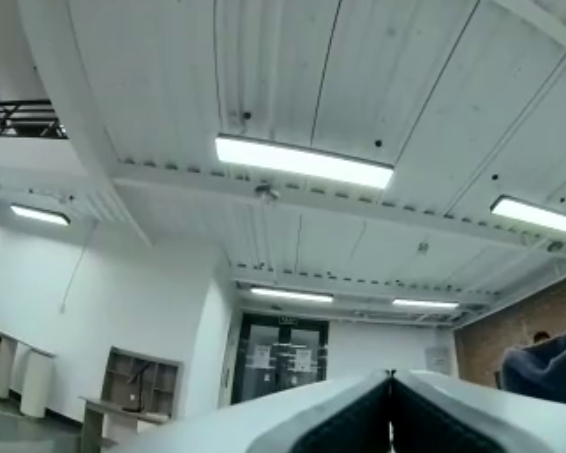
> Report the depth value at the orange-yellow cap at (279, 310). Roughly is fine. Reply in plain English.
The camera can't see the orange-yellow cap from here.
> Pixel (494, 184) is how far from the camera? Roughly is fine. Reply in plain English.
Close to 190 cm.
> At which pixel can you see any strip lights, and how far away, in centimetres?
(300, 161), 173 cm
